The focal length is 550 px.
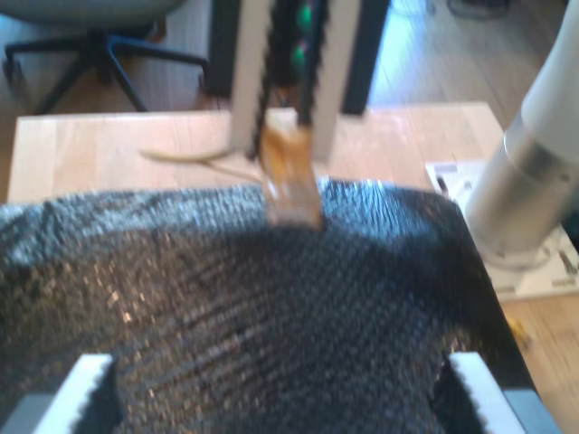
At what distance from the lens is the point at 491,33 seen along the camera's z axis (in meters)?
2.207

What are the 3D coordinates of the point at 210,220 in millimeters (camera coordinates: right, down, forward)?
(-70, -1, 481)

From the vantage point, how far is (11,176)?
0.588 metres

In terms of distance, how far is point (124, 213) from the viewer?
0.475 m

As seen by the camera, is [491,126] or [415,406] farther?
[491,126]

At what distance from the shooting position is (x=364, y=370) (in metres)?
0.425

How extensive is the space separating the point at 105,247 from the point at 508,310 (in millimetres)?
395

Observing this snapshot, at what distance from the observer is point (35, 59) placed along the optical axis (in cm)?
175.2

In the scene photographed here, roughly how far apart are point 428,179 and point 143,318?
1.269 feet

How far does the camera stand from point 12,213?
0.468 m

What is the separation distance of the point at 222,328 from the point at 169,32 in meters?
1.713

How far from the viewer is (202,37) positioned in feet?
6.371

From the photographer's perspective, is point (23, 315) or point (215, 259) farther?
point (215, 259)

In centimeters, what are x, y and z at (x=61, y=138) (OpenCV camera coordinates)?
(-25.9, -9.3, 62.8)

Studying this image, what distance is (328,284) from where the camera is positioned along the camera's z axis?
46.1 centimetres

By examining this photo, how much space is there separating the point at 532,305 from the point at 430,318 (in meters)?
0.176

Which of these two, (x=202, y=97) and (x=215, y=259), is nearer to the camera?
(x=215, y=259)
